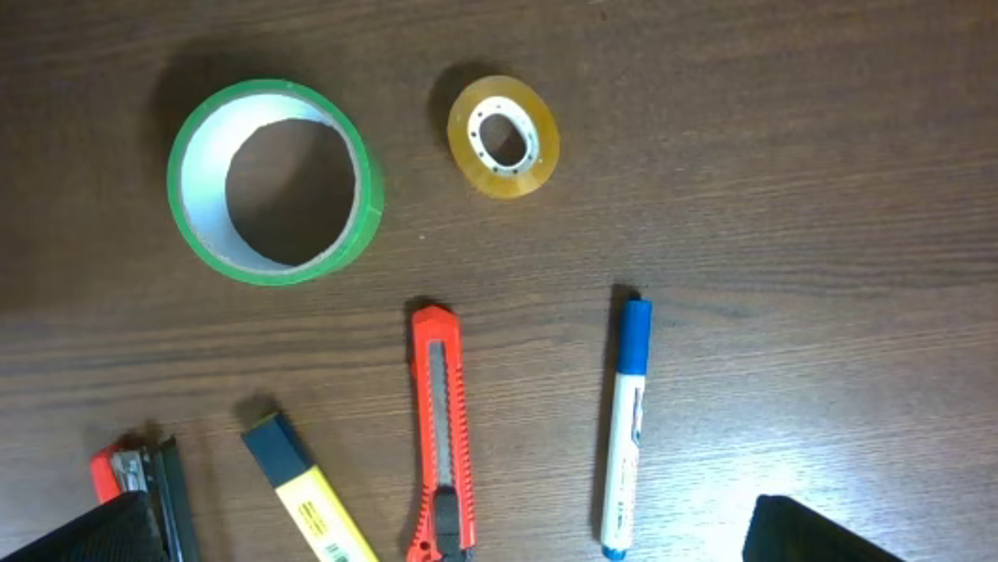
In gripper coordinates, how is the yellow highlighter offset from the fingertips?
=> Left: 63 mm; down: 180 mm; forward: 166 mm.
Quick check: fingertips to the blue-and-white pen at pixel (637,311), along the approach axis, how far?
=> 209 mm.
Side offset from my fingertips to the blue-and-white pen?
=> Right: 90 mm.
